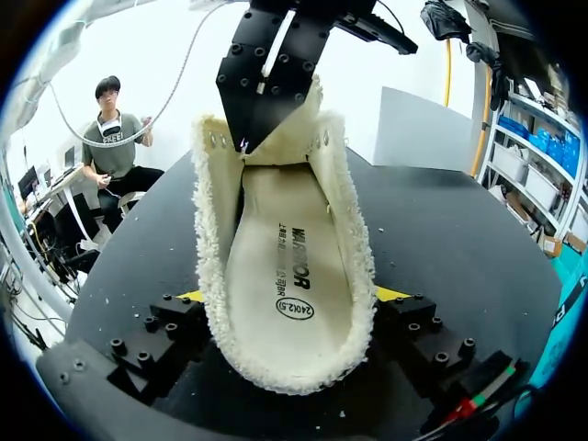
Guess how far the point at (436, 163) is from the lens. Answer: 31.7 cm
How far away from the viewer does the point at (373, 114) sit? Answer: 26.8 cm
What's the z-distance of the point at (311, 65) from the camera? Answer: 7.3 cm
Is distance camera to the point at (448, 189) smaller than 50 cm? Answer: Yes
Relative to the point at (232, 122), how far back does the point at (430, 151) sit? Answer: 21.1 cm
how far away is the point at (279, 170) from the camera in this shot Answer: 18.7 cm
